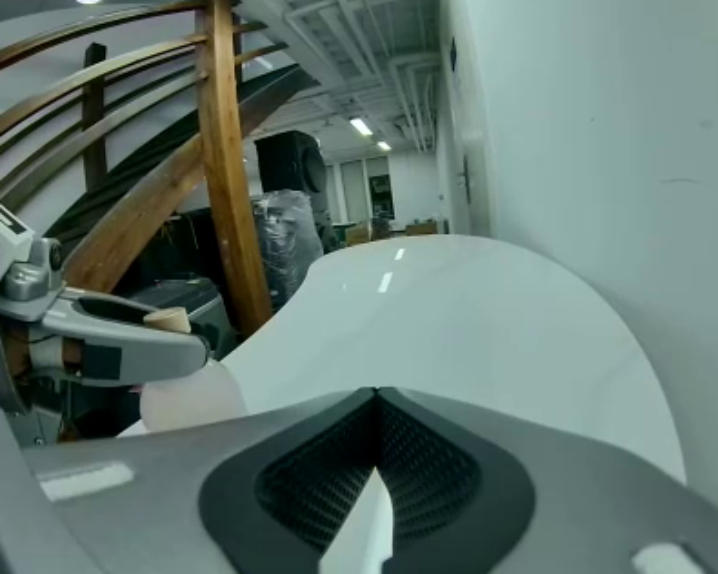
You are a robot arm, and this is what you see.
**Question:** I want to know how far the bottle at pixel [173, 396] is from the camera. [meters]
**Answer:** I'd say 0.153 m.

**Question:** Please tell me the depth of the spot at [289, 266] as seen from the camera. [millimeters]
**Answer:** About 1764 mm from the camera.

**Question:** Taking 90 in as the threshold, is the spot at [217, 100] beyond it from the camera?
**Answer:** no

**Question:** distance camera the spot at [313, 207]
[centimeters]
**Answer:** 250.9 cm.

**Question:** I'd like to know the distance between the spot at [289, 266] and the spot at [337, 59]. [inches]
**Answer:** Just about 84.9 in.

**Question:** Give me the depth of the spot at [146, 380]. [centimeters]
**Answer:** 13.4 cm.

